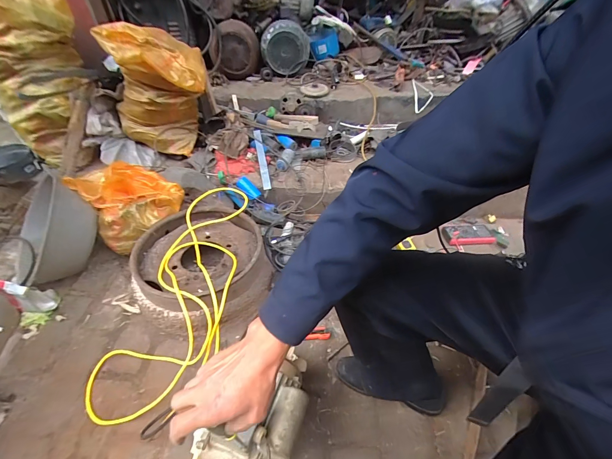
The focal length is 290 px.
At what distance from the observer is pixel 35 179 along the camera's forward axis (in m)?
1.214

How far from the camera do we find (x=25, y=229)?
1058 millimetres

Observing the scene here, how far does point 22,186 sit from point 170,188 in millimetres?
799

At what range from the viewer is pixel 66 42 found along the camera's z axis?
1.213m

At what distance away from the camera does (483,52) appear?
160.8 cm

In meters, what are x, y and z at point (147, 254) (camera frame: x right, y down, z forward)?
(-0.516, 0.081, 0.949)

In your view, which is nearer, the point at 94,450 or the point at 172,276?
the point at 94,450

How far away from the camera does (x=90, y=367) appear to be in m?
0.807

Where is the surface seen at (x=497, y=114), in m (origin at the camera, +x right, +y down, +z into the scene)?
(0.157, -0.094, 0.238)

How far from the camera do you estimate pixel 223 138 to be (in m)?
1.272

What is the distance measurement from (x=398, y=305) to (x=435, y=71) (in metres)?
1.642

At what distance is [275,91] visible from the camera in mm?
1542

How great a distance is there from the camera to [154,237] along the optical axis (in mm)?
1001

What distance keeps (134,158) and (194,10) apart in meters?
1.036

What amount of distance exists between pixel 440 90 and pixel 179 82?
127.1 centimetres

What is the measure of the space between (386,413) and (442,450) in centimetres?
13.8

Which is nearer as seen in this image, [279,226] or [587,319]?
[587,319]

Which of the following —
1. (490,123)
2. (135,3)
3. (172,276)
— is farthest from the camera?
(135,3)

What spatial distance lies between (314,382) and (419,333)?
44.1 centimetres

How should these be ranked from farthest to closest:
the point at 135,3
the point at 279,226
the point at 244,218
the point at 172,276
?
1. the point at 135,3
2. the point at 279,226
3. the point at 244,218
4. the point at 172,276

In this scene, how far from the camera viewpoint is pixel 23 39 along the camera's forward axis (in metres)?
1.077

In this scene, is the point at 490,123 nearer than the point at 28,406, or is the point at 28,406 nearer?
the point at 490,123

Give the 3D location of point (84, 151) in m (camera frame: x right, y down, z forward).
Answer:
(-0.963, -0.338, 1.267)
